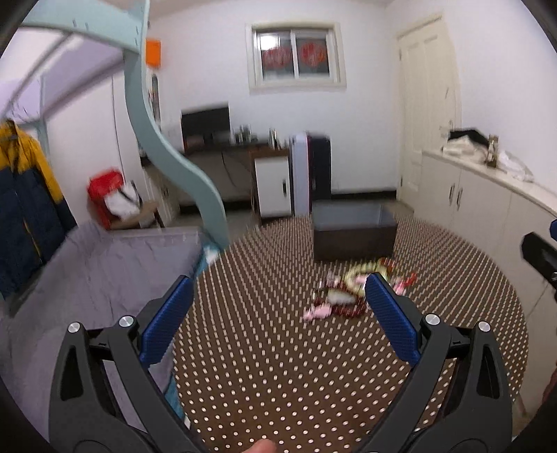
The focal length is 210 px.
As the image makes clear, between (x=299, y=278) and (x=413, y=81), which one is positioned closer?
(x=299, y=278)

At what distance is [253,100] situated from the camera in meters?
1.959

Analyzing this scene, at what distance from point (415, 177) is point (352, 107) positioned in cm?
101.0

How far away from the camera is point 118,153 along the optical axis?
1543mm

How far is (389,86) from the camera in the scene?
1876 millimetres

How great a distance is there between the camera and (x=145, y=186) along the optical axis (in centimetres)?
170.8

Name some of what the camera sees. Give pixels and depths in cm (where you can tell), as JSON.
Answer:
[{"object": "open dark box", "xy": [353, 232], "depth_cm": 31.8}, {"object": "round brown polka-dot table", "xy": [279, 366], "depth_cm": 18.6}, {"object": "grey bed", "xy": [87, 279]}]

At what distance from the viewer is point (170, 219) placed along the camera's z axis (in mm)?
2170

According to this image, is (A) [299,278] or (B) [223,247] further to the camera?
(B) [223,247]

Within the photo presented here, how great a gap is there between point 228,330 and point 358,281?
18.5 cm

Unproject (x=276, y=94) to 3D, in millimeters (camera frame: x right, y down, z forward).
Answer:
(-39, -1227, 1959)

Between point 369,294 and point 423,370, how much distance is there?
6.3 cm

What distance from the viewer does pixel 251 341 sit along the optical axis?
0.713 feet

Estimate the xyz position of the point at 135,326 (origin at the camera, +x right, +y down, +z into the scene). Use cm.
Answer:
(-5.6, 4.3, 6.1)

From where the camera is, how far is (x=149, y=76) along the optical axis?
61.13 inches

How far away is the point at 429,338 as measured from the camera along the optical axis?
5.4 centimetres

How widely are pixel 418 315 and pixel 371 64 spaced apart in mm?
2599

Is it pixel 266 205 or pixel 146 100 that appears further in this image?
pixel 266 205
